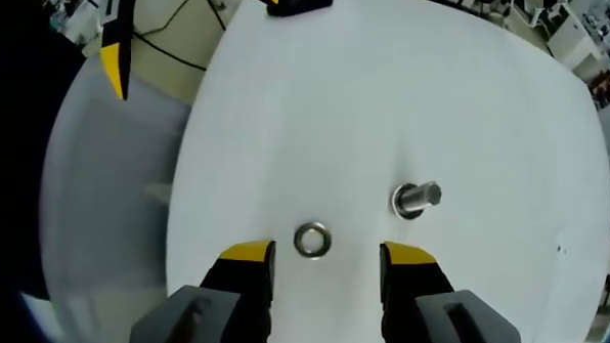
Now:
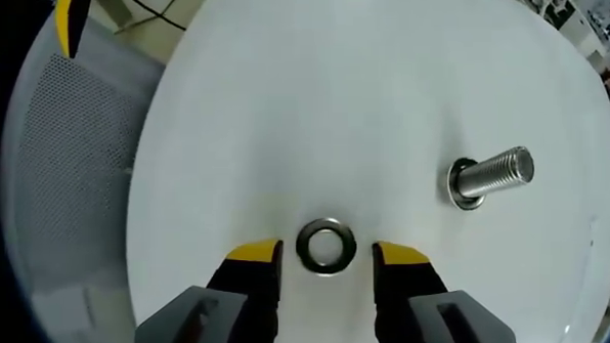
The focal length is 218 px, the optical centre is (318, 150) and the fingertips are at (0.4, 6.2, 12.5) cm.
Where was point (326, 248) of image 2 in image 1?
[312, 240]
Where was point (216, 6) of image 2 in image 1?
[227, 53]
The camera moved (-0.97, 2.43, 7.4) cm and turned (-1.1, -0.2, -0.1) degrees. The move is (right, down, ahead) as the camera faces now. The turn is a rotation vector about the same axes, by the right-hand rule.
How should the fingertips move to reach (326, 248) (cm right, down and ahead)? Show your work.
Same point in image 1: (312, 240)
Lens distortion: too large to triangulate
Depth by eye ≈ 11.9 cm
Right of the camera ≈ 0.5 cm
Down from the camera ≈ 5.8 cm
From the fingertips = (right, down, depth) - fingertips = (0.5, 5.8, 11.9) - (0.4, 6.2, 12.5) = (0.1, -0.4, -0.6) cm
Between the fingers? yes
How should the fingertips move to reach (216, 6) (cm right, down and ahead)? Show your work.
Same point in image 1: (227, 53)
Lens distortion: too large to triangulate
Depth by eye ≈ 19.0 cm
Right of the camera ≈ -11.8 cm
Down from the camera ≈ -16.5 cm
From the fingertips = (right, down, depth) - fingertips = (-11.8, -16.5, 19.0) - (0.4, 6.2, 12.5) = (-12.2, -22.7, 6.5) cm
Between the fingers? no
